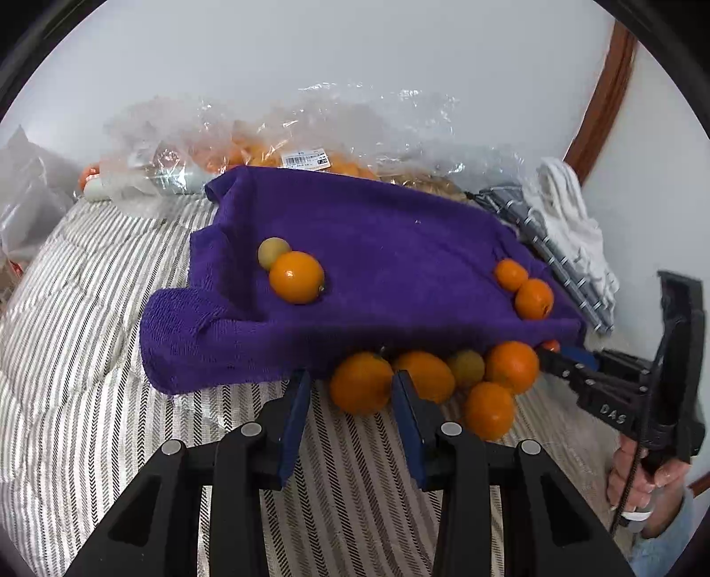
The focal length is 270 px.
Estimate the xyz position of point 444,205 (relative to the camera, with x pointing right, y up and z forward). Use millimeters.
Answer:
(118, 128, 311)

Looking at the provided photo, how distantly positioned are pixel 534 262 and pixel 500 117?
0.332 metres

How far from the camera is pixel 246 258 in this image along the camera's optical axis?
0.577 ft

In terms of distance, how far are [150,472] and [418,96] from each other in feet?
1.476

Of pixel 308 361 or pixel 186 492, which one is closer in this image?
pixel 186 492

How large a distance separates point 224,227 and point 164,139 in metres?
0.201

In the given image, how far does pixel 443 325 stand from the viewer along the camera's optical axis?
145 millimetres

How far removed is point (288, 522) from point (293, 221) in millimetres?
228

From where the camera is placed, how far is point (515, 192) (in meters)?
0.401

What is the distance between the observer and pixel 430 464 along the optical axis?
67 millimetres

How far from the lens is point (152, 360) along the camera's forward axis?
0.101m

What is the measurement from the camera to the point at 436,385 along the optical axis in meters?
0.134

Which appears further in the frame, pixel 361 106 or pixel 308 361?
pixel 361 106

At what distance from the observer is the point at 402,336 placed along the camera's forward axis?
0.447 ft

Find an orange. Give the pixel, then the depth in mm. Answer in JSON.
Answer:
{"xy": [362, 382], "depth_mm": 119}

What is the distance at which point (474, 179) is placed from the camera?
386 mm

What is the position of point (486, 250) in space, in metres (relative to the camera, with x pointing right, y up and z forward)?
(0.173, 0.073, 0.312)

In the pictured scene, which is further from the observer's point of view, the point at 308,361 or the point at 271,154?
the point at 271,154
